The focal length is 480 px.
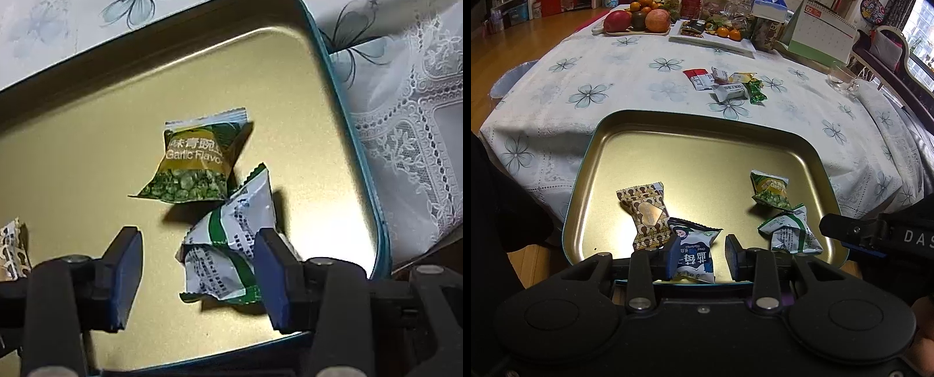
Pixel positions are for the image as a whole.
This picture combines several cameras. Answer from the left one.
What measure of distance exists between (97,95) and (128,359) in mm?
180

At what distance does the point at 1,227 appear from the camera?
0.31 m

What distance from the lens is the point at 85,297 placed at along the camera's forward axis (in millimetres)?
95

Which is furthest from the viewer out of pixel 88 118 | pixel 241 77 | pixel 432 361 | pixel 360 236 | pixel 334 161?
pixel 88 118

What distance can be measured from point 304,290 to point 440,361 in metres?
0.04

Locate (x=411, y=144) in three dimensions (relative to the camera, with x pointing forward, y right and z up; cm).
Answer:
(27.4, 10.5, 2.3)

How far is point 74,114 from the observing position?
1.090 ft

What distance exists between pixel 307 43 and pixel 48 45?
0.759ft

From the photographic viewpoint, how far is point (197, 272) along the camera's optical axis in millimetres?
226

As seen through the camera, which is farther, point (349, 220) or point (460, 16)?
point (460, 16)

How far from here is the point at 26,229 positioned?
306 millimetres

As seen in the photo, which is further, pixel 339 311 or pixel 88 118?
pixel 88 118

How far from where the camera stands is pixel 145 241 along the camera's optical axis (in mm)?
272

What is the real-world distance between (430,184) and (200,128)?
13.5 cm

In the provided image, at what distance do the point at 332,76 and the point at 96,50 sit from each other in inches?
6.25

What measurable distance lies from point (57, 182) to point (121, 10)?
0.15 metres

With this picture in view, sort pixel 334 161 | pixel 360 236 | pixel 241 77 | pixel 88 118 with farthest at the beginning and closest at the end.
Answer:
pixel 88 118 > pixel 241 77 > pixel 334 161 > pixel 360 236

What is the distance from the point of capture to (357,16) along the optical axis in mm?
296

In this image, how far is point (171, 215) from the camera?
0.27 m

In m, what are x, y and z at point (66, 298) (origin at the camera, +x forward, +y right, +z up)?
(0.080, -0.028, -0.019)

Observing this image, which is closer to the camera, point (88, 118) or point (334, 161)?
point (334, 161)

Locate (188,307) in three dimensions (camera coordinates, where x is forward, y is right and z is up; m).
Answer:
(0.248, -0.022, -0.061)

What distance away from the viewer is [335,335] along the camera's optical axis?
72 mm
